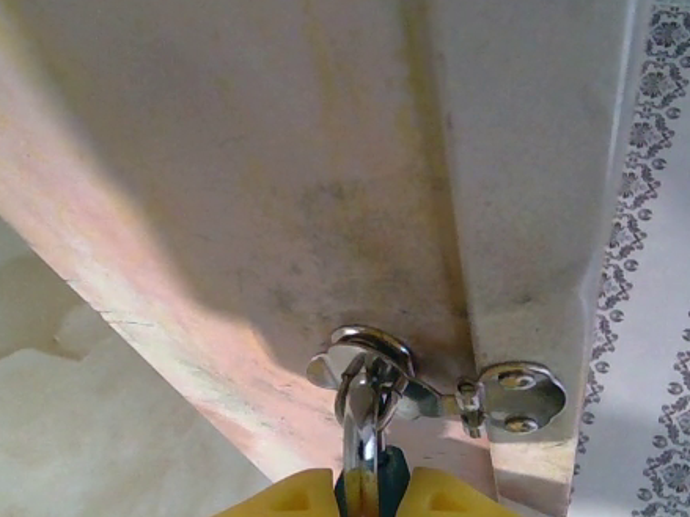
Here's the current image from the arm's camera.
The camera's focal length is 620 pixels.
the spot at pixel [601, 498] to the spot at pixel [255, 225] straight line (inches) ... 28
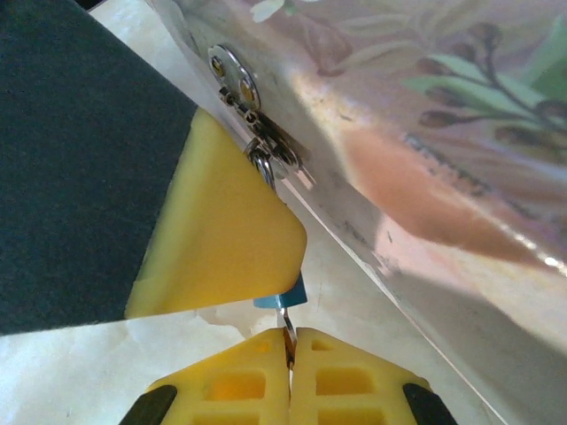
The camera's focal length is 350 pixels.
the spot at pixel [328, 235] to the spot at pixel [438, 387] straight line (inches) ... 3
